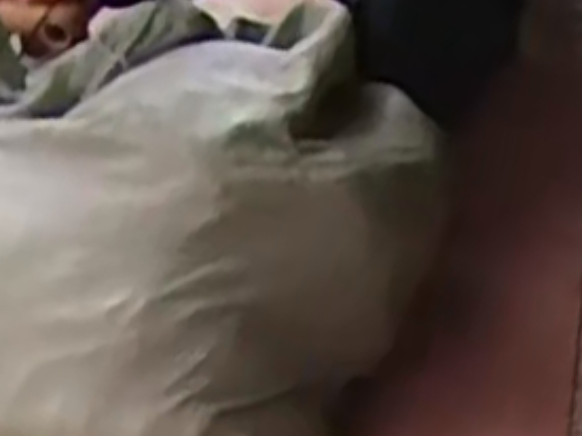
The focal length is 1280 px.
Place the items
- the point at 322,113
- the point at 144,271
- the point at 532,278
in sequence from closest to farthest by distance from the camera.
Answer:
the point at 144,271 < the point at 322,113 < the point at 532,278

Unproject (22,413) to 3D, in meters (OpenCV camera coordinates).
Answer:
(-0.231, 0.170, 1.126)

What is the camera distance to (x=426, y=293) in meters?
1.397

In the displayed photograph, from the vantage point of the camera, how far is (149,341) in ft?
3.679

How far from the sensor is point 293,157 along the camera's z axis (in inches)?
45.38

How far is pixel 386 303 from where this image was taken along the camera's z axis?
1.372m

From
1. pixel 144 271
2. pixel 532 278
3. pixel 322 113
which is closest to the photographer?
pixel 144 271

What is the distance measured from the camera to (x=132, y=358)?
1.122 meters

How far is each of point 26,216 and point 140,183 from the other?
4.27 inches

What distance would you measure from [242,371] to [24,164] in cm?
26.9

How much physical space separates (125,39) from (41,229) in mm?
229

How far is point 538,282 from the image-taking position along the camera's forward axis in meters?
1.451

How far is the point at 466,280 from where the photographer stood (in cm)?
141.4

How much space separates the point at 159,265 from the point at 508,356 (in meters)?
0.493

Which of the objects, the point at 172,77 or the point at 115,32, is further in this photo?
the point at 115,32

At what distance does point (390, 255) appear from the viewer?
1331mm

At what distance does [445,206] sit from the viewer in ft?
4.432

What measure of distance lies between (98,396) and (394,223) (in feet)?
1.175

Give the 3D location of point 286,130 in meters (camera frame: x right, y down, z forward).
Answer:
(-0.003, -0.078, 1.156)

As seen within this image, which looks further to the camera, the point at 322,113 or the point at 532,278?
the point at 532,278

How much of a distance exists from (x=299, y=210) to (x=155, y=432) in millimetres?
236

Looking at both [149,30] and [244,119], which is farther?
[149,30]

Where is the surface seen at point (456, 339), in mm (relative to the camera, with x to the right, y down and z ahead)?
(184, 136, 1417)
